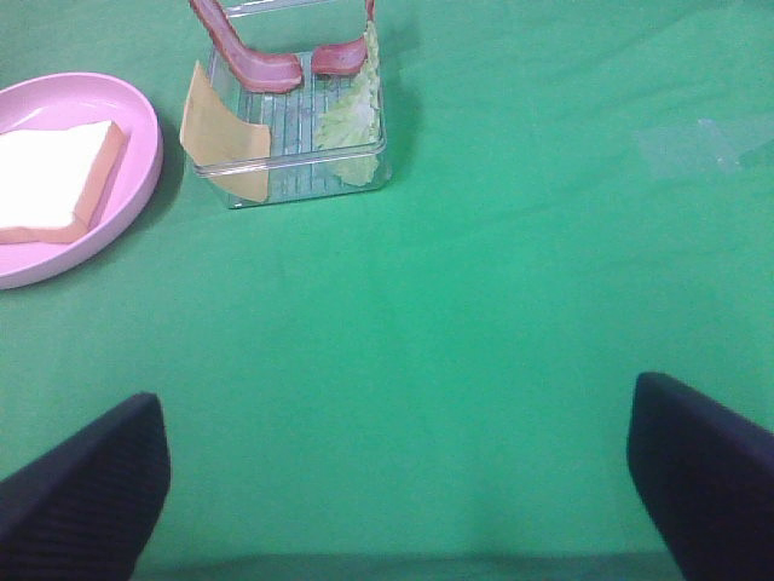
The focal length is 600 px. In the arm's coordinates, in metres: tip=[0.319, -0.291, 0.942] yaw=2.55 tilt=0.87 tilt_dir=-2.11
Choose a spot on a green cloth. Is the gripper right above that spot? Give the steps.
Green cloth: pixel (391, 369)
Where the gripper would land: (403, 535)
Gap right in the picture ≈ -0.006 m
Gap up in the picture ≈ 0.090 m
Picture right, in the arm's axes = (cos(yaw), sin(yaw)) = (cos(2.55), sin(2.55)) = (-0.830, 0.558)
Picture up, in the arm's axes = (-sin(yaw), cos(yaw)) = (-0.558, -0.830)
Move = gap right × picture right + gap up × picture up = -0.006 × (-0.830, 0.558) + 0.090 × (-0.558, -0.830) = (-0.045, -0.078) m
Target = tip + move = (0.319, -0.291) + (-0.045, -0.078) = (0.274, -0.369) m
Distance to move = √((-0.045)² + (-0.078)²) = 0.090 m
Lined up (within 0.02 m)? 0.090 ≥ 0.02, so no
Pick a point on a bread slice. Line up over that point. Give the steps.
Bread slice: pixel (55, 172)
Where the gripper would land: (403, 535)
Gap right in the picture ≈ -0.252 m
Gap up in the picture ≈ 0.252 m
Picture right, in the arm's axes = (cos(yaw), sin(yaw)) = (cos(2.55), sin(2.55)) = (-0.830, 0.558)
Picture up, in the arm's axes = (-sin(yaw), cos(yaw)) = (-0.558, -0.830)
Move = gap right × picture right + gap up × picture up = -0.252 × (-0.830, 0.558) + 0.252 × (-0.558, -0.830) = (0.069, -0.350) m
Target = tip + move = (0.319, -0.291) + (0.069, -0.350) = (0.388, -0.641) m
Distance to move = √(0.069² + (-0.350)²) = 0.357 m
Lined up already (within 0.02 m)? 0.357 ≥ 0.02, so no
